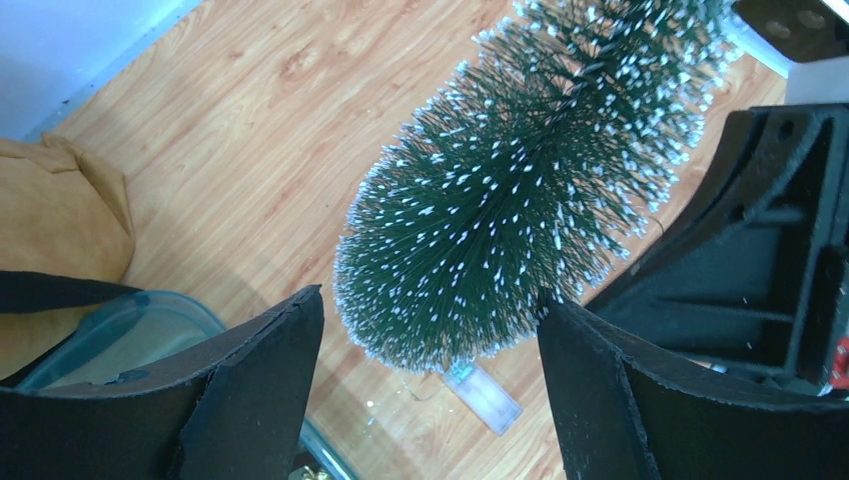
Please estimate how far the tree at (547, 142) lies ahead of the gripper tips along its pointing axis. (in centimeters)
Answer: roughly 1.7 centimeters
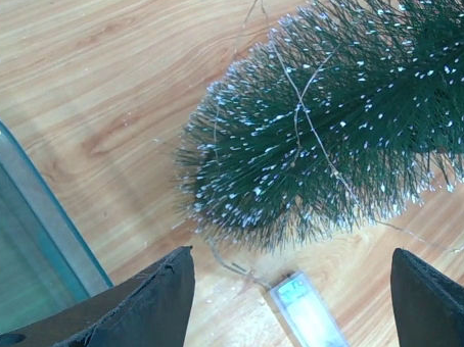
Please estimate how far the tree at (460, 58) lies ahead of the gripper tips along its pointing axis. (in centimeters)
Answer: roughly 5.3 centimeters
